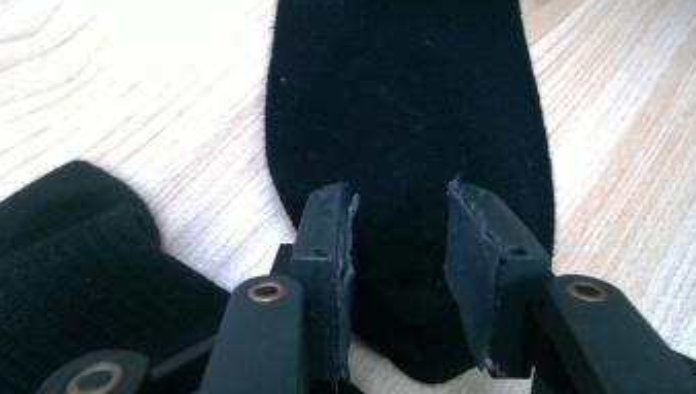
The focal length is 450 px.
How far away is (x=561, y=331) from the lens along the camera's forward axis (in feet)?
0.200

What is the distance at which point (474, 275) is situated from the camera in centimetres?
8.0

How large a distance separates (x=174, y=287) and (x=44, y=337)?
2.2 centimetres

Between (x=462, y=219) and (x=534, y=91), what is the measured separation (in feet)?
0.205

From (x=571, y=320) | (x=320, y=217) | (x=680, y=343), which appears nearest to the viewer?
(x=571, y=320)

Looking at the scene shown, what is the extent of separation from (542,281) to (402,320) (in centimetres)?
3.0

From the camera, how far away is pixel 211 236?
116 mm

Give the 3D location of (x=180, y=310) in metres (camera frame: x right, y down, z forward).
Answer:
(-0.031, 0.021, 0.083)

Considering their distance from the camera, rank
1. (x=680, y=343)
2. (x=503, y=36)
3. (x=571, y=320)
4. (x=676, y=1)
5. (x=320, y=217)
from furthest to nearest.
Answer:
(x=676, y=1), (x=503, y=36), (x=680, y=343), (x=320, y=217), (x=571, y=320)

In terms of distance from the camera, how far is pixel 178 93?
0.440ft

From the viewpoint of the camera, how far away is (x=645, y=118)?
0.133m

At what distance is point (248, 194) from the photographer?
0.394ft

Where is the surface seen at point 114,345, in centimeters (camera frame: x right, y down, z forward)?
(-4.1, 2.6, 7.9)

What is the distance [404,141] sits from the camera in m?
0.111

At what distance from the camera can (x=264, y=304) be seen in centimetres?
6.5

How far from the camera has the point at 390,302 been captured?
0.299ft

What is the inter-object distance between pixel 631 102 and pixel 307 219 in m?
0.113

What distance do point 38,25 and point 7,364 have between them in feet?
0.383

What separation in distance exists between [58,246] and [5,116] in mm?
69

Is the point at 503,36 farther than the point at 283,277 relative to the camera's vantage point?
Yes

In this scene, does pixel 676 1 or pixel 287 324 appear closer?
pixel 287 324

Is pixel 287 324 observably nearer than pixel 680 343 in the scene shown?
Yes

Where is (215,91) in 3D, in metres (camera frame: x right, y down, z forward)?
(-0.040, -0.032, 0.135)
